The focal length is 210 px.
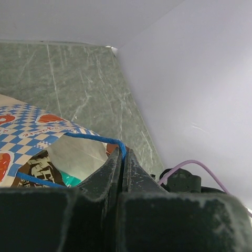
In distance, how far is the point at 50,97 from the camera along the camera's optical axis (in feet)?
2.018

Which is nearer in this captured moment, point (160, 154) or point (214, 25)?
point (214, 25)

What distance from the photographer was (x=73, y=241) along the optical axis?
0.134 feet

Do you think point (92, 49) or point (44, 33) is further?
point (92, 49)

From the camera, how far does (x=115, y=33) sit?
80.5 centimetres

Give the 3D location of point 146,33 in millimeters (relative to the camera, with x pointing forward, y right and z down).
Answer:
(855, 85, -385)

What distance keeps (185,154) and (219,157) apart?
14.5 centimetres

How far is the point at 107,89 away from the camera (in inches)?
32.06

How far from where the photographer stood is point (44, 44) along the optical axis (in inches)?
25.87

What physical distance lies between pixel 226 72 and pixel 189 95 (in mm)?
163

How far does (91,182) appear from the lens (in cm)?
8.5

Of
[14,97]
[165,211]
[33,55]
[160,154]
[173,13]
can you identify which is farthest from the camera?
[160,154]

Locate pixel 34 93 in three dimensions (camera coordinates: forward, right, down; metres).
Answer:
(0.581, -0.255, -0.090)

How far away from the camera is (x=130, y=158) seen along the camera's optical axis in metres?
0.116

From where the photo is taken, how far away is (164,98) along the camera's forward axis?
2.920 ft

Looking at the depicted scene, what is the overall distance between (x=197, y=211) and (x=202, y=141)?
875mm

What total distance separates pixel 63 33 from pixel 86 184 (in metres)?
0.694
